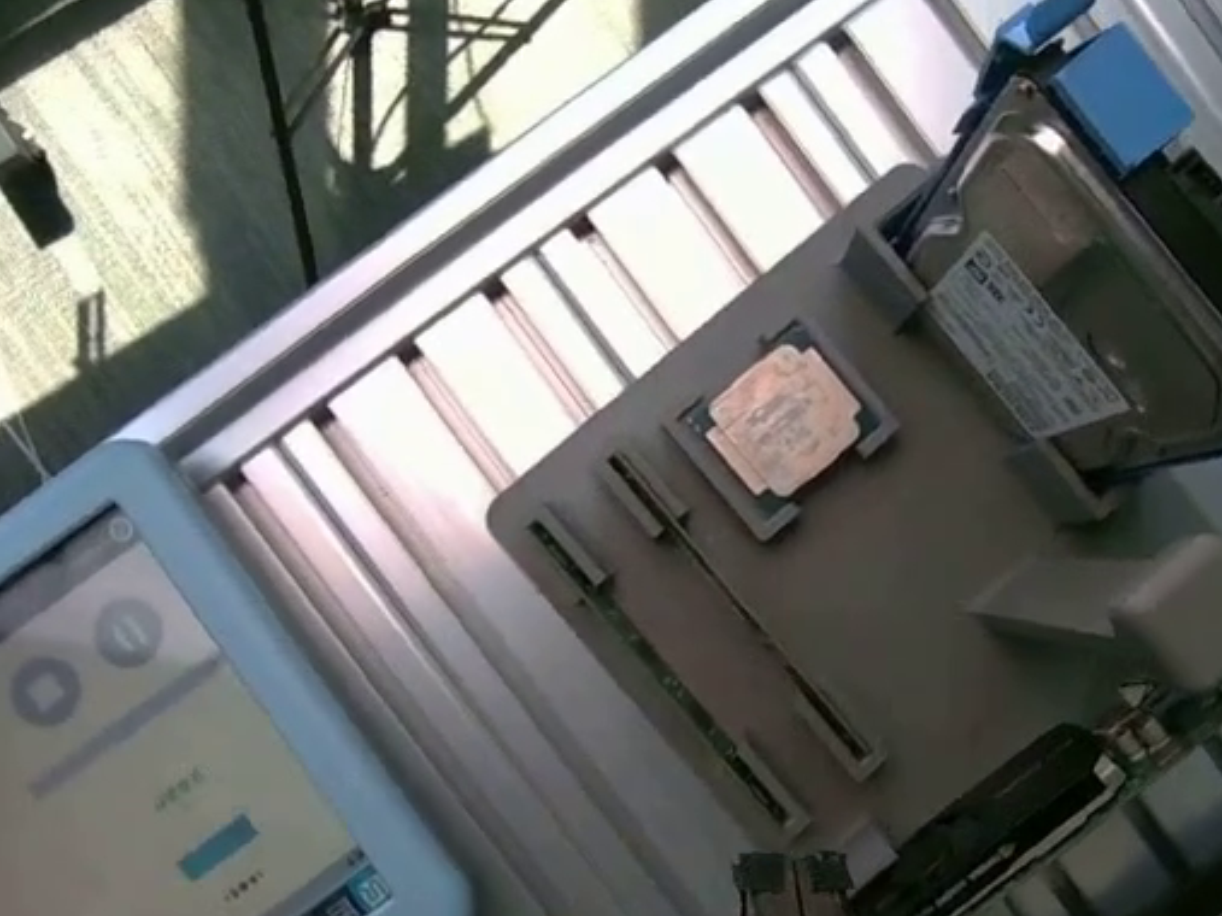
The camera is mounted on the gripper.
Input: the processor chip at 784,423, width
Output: about 0.049 m
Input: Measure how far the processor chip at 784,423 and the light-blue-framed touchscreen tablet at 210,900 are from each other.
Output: about 0.252 m
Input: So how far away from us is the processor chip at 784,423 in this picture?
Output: about 0.333 m
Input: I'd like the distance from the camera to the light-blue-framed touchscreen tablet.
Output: about 0.314 m
